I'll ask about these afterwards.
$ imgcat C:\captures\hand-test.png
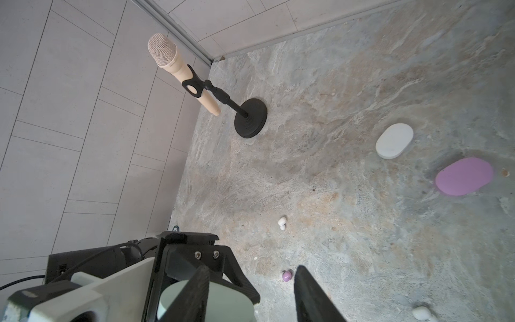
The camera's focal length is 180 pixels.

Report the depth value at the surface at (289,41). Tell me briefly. Maybe 52.3 centimetres.
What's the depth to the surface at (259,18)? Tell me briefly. Around 51.1 centimetres.
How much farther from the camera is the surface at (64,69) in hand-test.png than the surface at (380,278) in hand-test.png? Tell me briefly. Around 19.2 centimetres, I think.
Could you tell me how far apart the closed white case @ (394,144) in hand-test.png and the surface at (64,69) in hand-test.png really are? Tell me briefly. roughly 81.4 centimetres
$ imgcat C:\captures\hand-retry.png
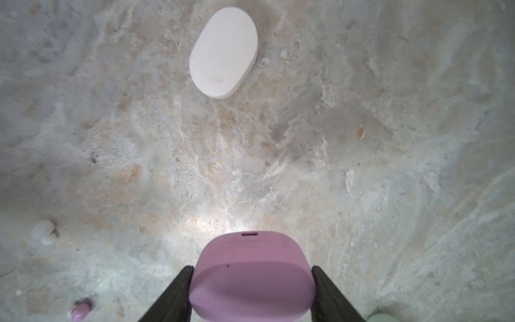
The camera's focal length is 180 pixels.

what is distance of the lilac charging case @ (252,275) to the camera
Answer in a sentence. The depth is 7.6 centimetres.
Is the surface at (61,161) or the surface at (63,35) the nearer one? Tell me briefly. Looks like the surface at (63,35).
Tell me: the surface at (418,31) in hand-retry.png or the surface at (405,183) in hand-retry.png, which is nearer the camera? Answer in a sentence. It's the surface at (418,31) in hand-retry.png.
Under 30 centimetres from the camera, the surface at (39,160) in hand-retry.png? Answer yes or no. yes
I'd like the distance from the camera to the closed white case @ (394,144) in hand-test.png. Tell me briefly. 31.0 centimetres or so.
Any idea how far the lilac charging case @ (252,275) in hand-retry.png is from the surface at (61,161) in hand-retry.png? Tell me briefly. About 23.3 centimetres, straight-line.
